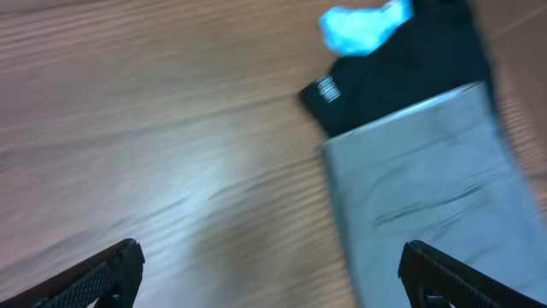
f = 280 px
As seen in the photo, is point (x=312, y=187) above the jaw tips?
yes
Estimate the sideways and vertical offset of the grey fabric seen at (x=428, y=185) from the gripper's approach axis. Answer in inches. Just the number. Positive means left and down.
(-6.8, 3.4)
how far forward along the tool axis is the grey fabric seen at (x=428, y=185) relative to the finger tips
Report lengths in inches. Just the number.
7.5
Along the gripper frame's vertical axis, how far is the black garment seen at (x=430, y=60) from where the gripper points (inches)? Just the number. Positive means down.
-1.4
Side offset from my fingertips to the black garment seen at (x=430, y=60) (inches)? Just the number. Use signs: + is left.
-7.5
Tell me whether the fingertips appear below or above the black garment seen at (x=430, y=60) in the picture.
below
